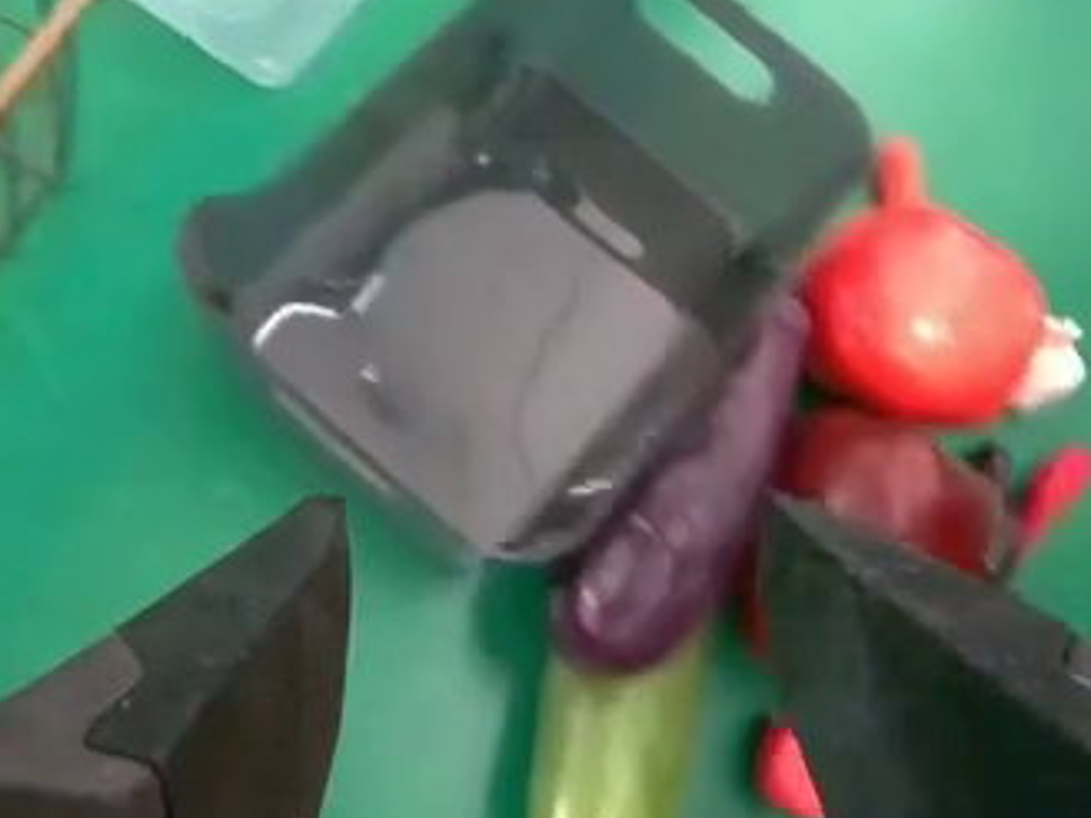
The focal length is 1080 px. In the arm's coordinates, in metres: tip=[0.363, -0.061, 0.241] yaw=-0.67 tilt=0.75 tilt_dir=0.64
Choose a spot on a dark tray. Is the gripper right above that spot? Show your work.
Dark tray: at (503, 344)
Where the gripper would land: (316, 696)
Offset right in the picture: about 0.059 m
Offset up in the picture: about 0.118 m
Picture right, in the arm's axes = (cos(yaw), sin(yaw)) = (cos(-0.67), sin(-0.67)) = (0.784, -0.621)
Picture up, in the arm's axes = (-sin(yaw), cos(yaw)) = (0.621, 0.784)
Move = offset right * picture right + offset up * picture up = 0.059 * (0.784, -0.621) + 0.118 * (0.621, 0.784) = (0.120, 0.056) m
New position = tip + move = (0.363, -0.061) + (0.120, 0.056) = (0.483, -0.005) m
Length of the move = sqrt(0.120^2 + 0.056^2) = 0.132 m
Lined up (within 0.02 m)? 0.132 >= 0.02, so no
